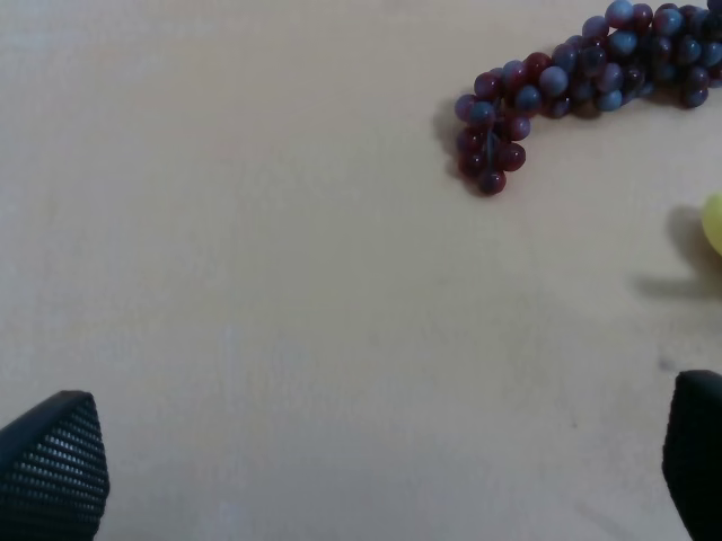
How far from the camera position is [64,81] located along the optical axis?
0.521 metres

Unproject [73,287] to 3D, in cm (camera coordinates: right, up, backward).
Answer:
(-17.7, -1.0, -42.2)

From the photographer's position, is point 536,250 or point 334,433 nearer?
point 334,433

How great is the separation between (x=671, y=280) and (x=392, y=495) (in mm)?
214

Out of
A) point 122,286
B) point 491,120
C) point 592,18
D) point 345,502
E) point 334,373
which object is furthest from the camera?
point 592,18

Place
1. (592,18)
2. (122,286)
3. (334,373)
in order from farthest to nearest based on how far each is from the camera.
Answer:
1. (592,18)
2. (122,286)
3. (334,373)

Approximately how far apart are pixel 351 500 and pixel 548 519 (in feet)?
0.323

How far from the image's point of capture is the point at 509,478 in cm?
35.6

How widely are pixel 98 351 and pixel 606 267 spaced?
1.005ft

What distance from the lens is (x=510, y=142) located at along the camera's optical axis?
18.24 inches

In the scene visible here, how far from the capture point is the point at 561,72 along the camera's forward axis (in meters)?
0.456

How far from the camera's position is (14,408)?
1.250 feet

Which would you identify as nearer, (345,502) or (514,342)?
(345,502)

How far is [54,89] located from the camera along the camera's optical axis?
1.694ft

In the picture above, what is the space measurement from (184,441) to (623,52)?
1.230ft

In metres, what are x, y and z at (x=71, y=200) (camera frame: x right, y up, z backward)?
(-0.194, 0.048, -0.459)

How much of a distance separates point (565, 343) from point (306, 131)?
23.1 cm

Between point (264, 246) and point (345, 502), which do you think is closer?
point (345, 502)

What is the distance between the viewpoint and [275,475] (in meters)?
0.358

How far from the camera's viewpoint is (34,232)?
44.5 centimetres

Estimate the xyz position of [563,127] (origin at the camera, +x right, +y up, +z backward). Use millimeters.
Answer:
(141, 102, -489)

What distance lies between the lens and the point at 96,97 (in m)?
0.511

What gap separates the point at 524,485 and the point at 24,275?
12.54 inches
